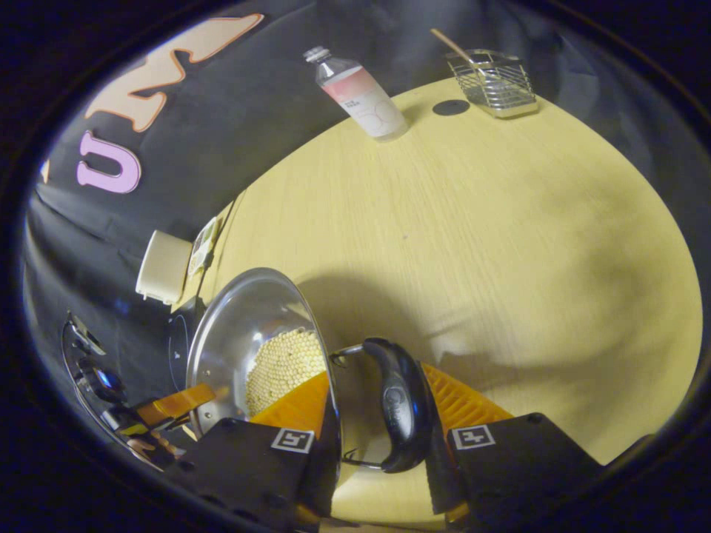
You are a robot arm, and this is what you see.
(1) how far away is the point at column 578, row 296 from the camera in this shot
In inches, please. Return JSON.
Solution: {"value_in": 4.4}
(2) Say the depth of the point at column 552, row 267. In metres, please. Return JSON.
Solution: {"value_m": 0.131}
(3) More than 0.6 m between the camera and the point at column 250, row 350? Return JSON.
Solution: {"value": false}
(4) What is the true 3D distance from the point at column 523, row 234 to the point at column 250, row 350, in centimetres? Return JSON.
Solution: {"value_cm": 33.0}
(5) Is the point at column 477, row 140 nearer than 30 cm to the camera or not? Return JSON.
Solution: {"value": true}
